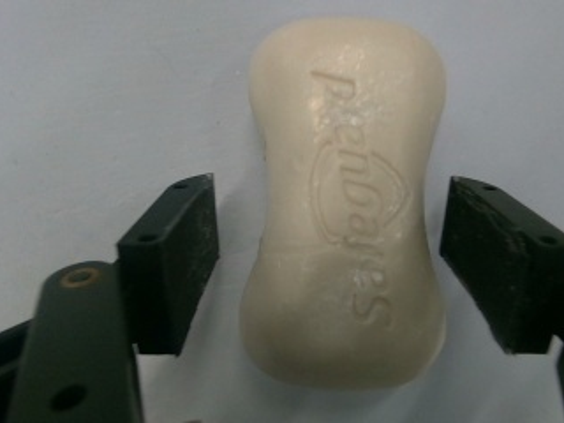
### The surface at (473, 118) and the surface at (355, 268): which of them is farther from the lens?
surface at (473, 118)

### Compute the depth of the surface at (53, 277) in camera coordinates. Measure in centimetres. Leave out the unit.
7.2

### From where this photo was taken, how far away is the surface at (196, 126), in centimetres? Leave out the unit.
12.0

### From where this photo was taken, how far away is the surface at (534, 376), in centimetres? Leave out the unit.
11.2

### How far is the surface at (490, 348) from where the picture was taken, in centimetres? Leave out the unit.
11.3

